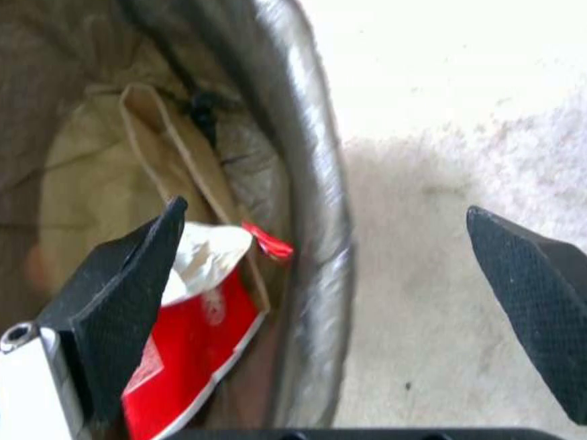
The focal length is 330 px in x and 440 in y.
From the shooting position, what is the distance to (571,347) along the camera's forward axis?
7.2 centimetres

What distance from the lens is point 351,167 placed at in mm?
443

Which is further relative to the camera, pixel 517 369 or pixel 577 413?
pixel 517 369

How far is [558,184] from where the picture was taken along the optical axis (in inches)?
12.83

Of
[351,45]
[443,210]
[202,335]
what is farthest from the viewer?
[351,45]

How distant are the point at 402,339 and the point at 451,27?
30.5 cm

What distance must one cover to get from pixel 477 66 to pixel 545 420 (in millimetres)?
296

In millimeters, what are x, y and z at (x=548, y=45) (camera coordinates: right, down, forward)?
(288, -147, 361)

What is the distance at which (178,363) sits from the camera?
0.24 m

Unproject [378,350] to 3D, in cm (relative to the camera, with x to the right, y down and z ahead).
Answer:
(9.6, 11.1, 37.2)

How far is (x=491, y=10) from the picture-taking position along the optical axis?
0.40 meters

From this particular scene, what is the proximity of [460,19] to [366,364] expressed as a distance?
34.8cm

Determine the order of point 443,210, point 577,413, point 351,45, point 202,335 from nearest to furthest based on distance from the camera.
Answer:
1. point 577,413
2. point 202,335
3. point 443,210
4. point 351,45

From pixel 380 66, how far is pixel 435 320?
0.879 feet

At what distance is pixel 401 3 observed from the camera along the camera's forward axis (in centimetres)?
46.5

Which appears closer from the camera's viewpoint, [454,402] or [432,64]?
[454,402]

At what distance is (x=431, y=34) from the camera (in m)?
0.43

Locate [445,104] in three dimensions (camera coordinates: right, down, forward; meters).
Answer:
(0.188, -0.107, 0.401)

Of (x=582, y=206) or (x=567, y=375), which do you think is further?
(x=582, y=206)

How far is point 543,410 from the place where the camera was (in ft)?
0.96

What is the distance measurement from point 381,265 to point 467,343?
10.9cm

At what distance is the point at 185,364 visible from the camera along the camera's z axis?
24.9cm

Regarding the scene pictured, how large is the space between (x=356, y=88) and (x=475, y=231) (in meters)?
0.39
